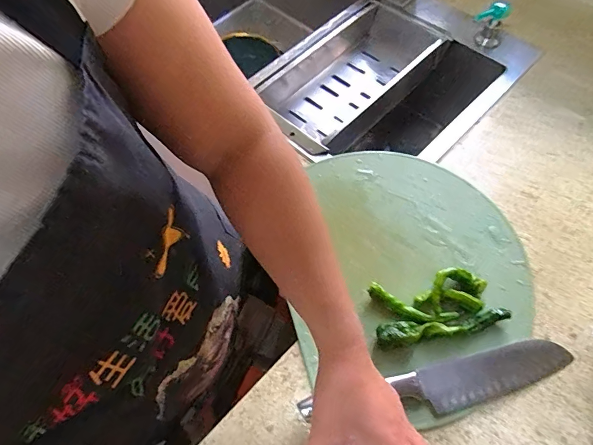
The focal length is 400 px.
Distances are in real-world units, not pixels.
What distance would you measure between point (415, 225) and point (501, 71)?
327 millimetres

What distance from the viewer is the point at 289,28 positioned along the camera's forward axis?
1038mm

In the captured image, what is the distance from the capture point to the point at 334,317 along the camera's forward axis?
325 millimetres

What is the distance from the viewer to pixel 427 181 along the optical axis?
1.800ft

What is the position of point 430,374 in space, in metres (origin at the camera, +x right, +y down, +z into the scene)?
(0.140, 0.158, 0.417)

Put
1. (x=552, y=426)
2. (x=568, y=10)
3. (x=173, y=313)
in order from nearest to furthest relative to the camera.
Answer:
(x=173, y=313), (x=552, y=426), (x=568, y=10)

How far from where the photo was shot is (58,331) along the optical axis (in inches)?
8.47

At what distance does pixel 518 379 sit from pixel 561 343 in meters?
0.067

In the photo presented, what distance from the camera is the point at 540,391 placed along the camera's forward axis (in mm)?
420

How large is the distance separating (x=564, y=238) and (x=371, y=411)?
0.362m

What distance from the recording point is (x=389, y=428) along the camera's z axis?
307mm

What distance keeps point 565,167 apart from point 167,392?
1.874 ft

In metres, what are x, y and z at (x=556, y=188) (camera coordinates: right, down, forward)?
(0.348, -0.045, 0.535)

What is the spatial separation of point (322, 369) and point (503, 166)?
0.402m

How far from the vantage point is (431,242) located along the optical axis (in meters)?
0.507

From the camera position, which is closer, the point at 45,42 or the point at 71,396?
the point at 45,42

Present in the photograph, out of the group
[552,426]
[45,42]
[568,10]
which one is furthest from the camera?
[568,10]

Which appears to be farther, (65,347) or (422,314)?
(422,314)

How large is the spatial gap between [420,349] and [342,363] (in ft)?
0.471

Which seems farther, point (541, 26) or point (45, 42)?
point (541, 26)

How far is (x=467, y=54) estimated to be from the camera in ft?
2.196

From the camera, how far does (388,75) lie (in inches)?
28.88

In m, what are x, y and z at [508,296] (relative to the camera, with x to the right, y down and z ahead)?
(0.246, 0.086, 0.464)
